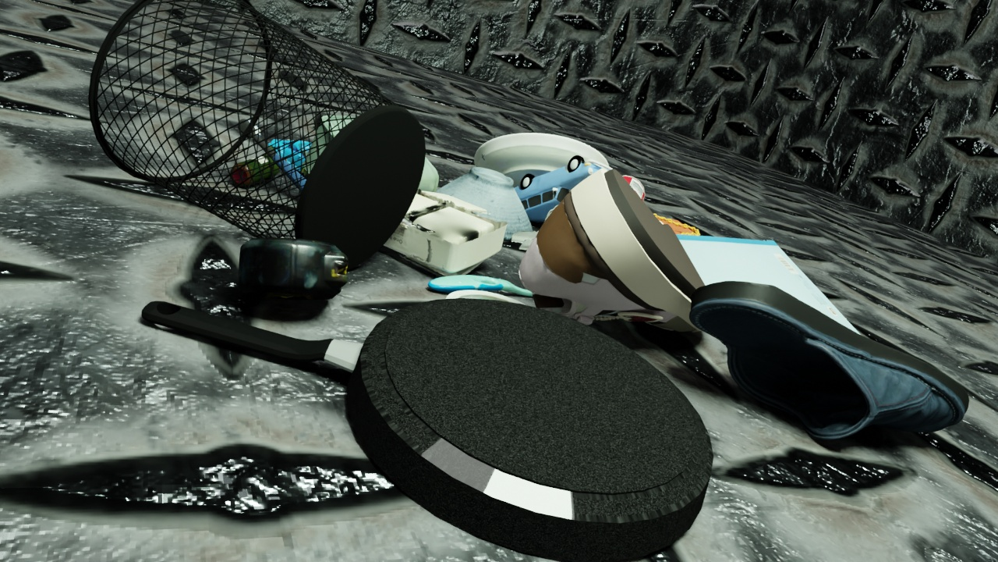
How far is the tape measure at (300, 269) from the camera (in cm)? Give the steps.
Edge pixels: (239, 265), (347, 272)
Real span across the line of sight ~ 7.5 cm
Span in the image = sqrt((347 - 239)**2 + (272 - 265)**2) = 108 px
Focal length ~ 720 px
Distance = focal length * real span / span in the image = 720 * 7.5 / 108 = 50.0 cm
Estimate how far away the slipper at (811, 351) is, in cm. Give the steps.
Edge pixels: (693, 294), (952, 425)
Real span across the line of sight ~ 23.6 cm
Span in the image = sqrt((952 - 693)**2 + (425 - 294)**2) = 290 px
Distance = focal length * real span / span in the image = 720 * 23.6 / 290 = 58.6 cm
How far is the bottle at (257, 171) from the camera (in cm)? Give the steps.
Edge pixels: (231, 181), (277, 165)
Real span across the line of sight ~ 5.2 cm
Span in the image = sqrt((277 - 231)**2 + (181 - 165)**2) = 49 px
Distance = focal length * real span / span in the image = 720 * 5.2 / 49 = 76.4 cm
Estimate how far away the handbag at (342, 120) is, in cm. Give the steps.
Edge pixels: (307, 155), (439, 177)
Real span across the line of sight ~ 14.7 cm
Span in the image = sqrt((439 - 307)**2 + (177 - 155)**2) = 134 px
Distance = focal length * real span / span in the image = 720 * 14.7 / 134 = 79.0 cm
